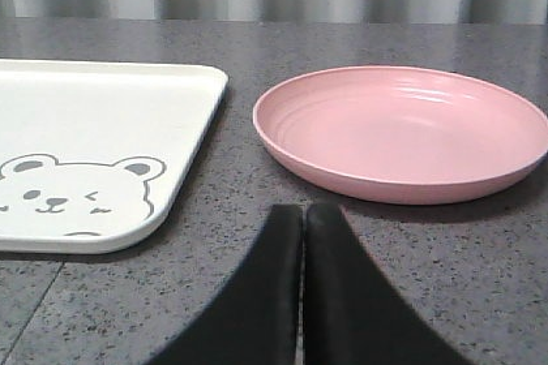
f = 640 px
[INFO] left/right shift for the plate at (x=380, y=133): Right 5.5 cm
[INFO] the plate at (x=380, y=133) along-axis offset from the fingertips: 31.0 cm
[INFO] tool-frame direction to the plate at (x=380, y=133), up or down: Down
